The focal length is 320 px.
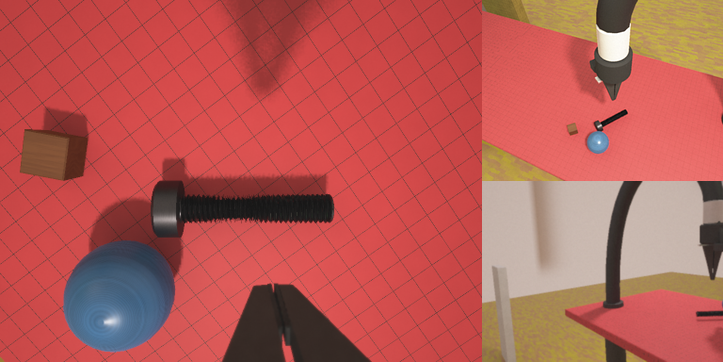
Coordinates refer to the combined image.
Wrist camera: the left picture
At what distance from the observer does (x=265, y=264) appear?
0.240 metres

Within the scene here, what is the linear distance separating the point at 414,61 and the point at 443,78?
0.024 m

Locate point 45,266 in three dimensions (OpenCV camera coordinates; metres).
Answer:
(-0.145, 0.063, 0.237)

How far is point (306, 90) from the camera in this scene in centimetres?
22.5

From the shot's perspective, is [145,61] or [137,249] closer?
[137,249]

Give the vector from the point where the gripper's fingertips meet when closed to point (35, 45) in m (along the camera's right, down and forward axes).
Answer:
(-0.150, -0.126, 0.116)

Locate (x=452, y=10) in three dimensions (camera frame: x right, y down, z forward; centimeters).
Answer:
(14.5, -11.7, 22.0)

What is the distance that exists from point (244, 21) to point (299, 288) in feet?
0.644

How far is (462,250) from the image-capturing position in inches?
9.53

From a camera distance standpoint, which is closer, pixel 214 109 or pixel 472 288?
pixel 214 109

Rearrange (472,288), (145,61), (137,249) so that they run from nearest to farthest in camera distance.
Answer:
(137,249)
(145,61)
(472,288)

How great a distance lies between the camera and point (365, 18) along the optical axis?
0.219m

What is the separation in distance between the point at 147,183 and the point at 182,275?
73mm

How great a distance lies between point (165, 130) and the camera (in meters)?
0.226

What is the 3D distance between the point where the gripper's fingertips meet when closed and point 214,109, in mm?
153

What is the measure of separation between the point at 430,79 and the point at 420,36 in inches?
1.20

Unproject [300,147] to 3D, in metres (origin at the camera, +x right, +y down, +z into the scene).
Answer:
(0.043, -0.024, 0.230)

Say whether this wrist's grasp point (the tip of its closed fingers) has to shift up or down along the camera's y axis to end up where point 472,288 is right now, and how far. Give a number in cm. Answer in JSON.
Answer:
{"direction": "down", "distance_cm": 4.8}

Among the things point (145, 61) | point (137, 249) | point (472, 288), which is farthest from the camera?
point (472, 288)

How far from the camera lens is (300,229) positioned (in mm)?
237

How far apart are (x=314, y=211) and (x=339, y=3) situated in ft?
0.467

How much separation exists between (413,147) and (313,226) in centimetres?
9.2

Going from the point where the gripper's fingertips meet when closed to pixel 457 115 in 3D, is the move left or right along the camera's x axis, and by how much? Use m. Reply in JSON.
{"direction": "right", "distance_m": 0.145}

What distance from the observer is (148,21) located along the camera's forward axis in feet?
0.711

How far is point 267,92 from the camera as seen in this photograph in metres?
0.224

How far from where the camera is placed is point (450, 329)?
250mm
